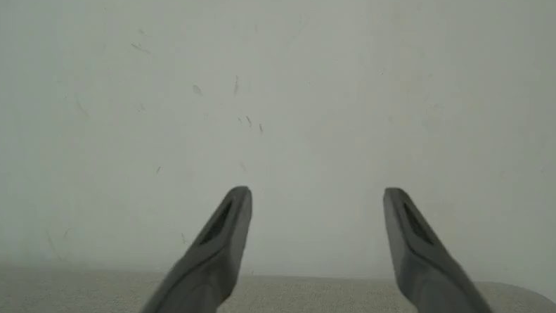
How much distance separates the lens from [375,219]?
0.53 metres

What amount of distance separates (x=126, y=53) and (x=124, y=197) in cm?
23.5

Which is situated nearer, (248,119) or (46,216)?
(248,119)

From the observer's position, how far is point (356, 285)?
45.3 cm

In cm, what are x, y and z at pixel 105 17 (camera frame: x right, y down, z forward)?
(-25.0, -20.2, 53.1)

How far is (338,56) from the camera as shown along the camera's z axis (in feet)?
1.56

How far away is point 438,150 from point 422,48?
0.485ft

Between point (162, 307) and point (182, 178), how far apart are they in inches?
20.79

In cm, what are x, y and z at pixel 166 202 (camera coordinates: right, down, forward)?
(-18.0, 7.5, 59.7)

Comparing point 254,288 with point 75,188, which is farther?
point 75,188

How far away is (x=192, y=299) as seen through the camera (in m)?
0.07

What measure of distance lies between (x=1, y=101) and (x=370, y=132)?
59.5 cm

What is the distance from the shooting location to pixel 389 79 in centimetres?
46.9

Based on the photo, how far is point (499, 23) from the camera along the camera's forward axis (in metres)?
0.42

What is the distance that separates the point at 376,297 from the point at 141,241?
0.41 metres

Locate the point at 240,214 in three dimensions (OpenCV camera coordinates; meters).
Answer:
(-0.009, 0.015, 0.092)

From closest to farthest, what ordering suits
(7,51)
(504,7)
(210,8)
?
(504,7) → (210,8) → (7,51)

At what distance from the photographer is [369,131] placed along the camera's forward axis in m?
0.49

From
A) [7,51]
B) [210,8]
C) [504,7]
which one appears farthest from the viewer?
[7,51]

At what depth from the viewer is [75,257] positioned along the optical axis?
670mm

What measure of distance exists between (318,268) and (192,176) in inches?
10.05

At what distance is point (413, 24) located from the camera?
44.3 centimetres
